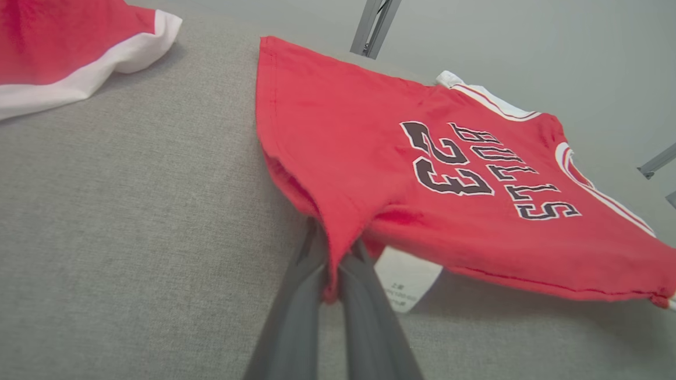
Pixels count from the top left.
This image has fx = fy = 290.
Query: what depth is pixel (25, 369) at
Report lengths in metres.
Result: About 0.119 metres.
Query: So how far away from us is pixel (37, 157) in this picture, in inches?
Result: About 6.8 inches.
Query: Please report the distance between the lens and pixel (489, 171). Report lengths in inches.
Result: About 11.7 inches.
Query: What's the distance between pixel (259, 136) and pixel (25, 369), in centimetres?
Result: About 18.2 centimetres.
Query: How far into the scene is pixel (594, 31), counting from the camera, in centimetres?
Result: About 65.4 centimetres.
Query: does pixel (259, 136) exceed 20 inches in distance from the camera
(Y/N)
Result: N.
